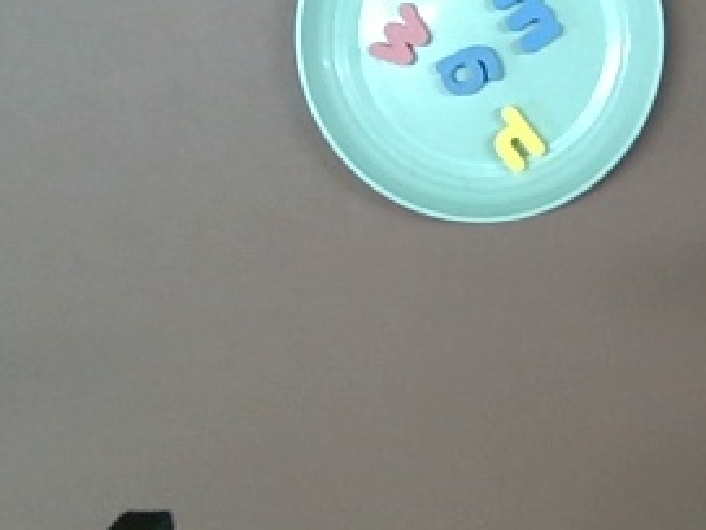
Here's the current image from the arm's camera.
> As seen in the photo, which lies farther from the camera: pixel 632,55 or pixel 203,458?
Pixel 203,458
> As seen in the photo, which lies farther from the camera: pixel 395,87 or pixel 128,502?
Pixel 128,502
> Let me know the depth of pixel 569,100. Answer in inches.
Roughly 21.6 inches
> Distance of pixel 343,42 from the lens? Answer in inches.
Roughly 22.1 inches
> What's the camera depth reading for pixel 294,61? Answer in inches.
Roughly 22.8 inches
